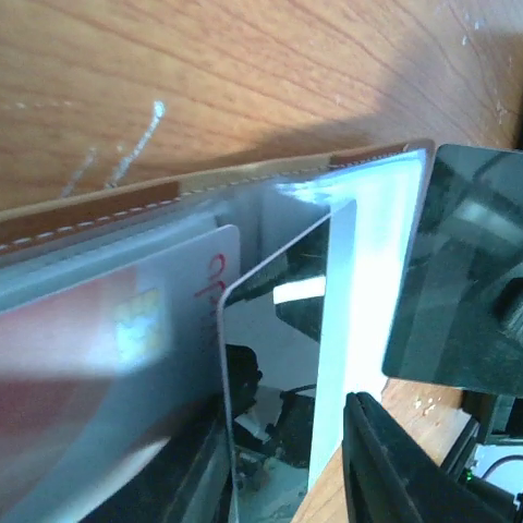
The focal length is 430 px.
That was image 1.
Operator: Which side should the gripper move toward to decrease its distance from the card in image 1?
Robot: Left
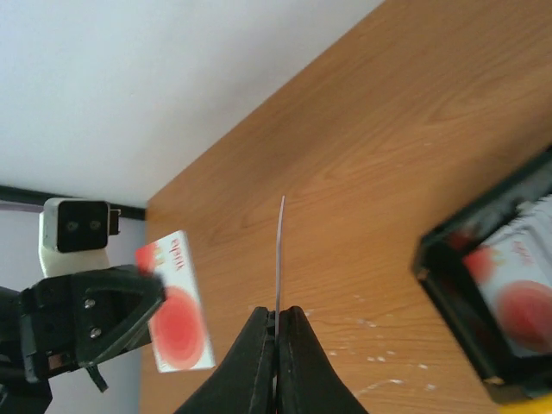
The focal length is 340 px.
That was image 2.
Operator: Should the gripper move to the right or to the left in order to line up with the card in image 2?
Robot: Left
